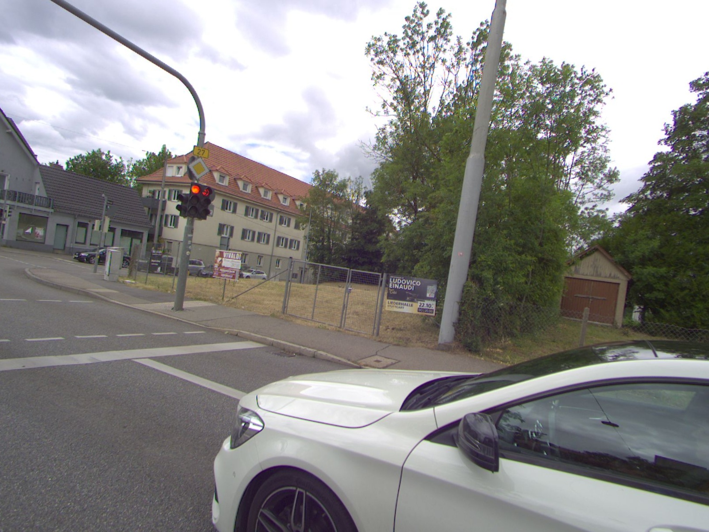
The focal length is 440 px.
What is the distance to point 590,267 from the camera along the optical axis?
21.8 meters

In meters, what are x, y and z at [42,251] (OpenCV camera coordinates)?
(-25.88, -1.18, 36.34)

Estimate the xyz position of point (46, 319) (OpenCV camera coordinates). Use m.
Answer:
(-5.72, 0.97, 8.12)

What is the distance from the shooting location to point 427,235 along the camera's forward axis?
1195 cm

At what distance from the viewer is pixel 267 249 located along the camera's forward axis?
59.5 meters

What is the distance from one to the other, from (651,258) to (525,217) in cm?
1193

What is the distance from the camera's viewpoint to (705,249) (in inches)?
779

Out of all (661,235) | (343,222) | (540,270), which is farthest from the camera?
(343,222)

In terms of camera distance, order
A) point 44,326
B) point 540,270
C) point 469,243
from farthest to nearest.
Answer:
point 540,270 > point 469,243 > point 44,326

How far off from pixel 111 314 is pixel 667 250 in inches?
882

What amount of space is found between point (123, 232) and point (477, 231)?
44.8m

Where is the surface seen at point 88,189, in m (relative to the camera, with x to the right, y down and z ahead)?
(-24.91, -6.89, 41.29)

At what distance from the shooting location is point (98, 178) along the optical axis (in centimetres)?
5087

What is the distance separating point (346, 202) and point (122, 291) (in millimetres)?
32686

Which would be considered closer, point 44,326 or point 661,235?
point 44,326

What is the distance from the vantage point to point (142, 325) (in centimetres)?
894

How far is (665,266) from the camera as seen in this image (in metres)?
20.2

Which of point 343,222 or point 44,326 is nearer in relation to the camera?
point 44,326

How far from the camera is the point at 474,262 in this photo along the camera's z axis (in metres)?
10.8

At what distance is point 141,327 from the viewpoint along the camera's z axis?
28.6ft

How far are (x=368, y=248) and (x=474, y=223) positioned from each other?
35514 millimetres

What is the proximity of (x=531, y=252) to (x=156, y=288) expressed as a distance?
479 inches

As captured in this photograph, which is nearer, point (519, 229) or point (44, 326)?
point (44, 326)
